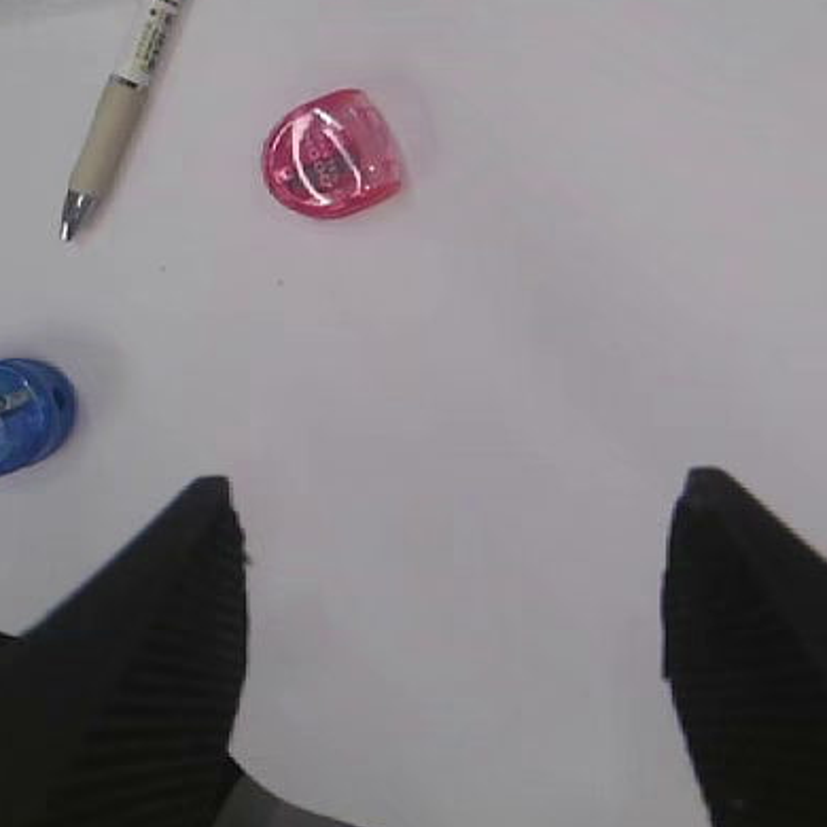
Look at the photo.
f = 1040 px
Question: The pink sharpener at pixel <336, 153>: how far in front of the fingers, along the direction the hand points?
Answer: 0.213 metres

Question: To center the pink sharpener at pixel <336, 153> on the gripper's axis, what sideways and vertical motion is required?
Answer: left 0.031 metres, then down 0.024 metres

